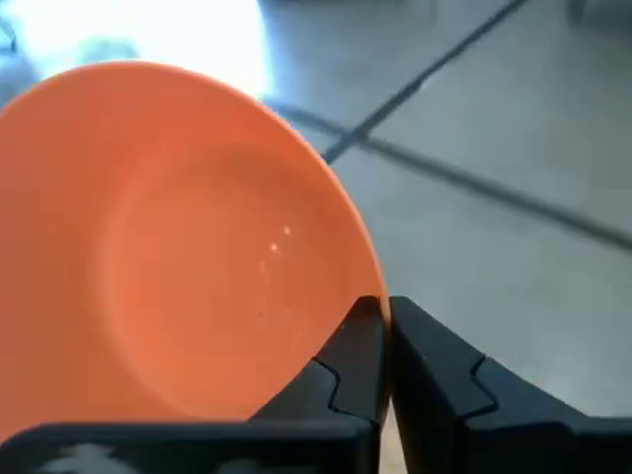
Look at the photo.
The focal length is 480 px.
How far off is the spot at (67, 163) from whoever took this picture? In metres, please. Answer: It's 0.138 m away.
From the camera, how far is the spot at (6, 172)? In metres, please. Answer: It's about 0.132 m away.
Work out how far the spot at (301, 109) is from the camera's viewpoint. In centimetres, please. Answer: Roughly 230.8 cm from the viewpoint.
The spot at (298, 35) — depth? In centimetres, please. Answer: Estimated at 288.3 cm.
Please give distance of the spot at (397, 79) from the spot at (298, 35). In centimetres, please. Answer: 82.0 cm or so.
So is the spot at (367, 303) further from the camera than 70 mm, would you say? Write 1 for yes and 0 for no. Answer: 1
